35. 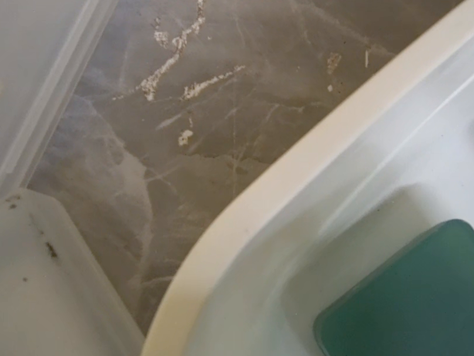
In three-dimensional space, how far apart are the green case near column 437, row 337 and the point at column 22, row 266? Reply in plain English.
Measured point to point, the green case near column 437, row 337 and the point at column 22, row 266 are 14.5 cm apart.
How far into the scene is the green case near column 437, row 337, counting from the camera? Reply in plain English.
In camera coordinates, the green case near column 437, row 337 has a depth of 12.7 cm.
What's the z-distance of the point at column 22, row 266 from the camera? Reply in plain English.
The depth of the point at column 22, row 266 is 14.4 cm.
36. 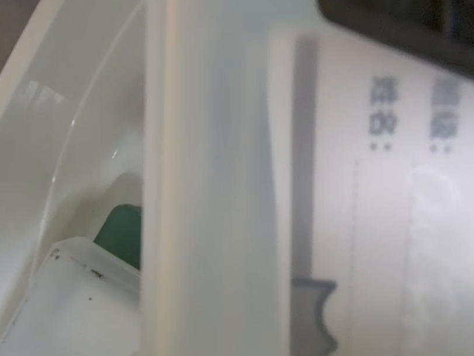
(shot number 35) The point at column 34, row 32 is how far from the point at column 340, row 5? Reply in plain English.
Between the point at column 340, row 5 and the point at column 34, row 32, the distance is 13.9 cm.
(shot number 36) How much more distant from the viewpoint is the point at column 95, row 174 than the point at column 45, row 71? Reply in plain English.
The point at column 95, row 174 is farther from the camera than the point at column 45, row 71 by 6.3 cm.
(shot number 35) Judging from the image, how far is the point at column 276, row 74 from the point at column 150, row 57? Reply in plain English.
The real-world distance between the point at column 276, row 74 and the point at column 150, row 57 is approximately 5.7 cm.
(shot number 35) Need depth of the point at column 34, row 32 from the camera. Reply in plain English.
The point at column 34, row 32 has a depth from the camera of 19.4 cm.
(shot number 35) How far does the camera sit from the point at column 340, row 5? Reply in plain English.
Seen from the camera, the point at column 340, row 5 lies at a depth of 19.0 cm.
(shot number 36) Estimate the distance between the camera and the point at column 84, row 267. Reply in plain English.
Measured from the camera, the point at column 84, row 267 is 20.3 cm away.
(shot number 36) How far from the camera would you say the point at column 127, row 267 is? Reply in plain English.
Relative to the camera, the point at column 127, row 267 sits at a depth of 20.6 cm.
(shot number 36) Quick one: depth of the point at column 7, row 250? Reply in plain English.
The point at column 7, row 250 sits 21.9 cm from the camera.
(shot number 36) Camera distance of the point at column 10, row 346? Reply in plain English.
In camera coordinates, the point at column 10, row 346 has a depth of 20.4 cm.
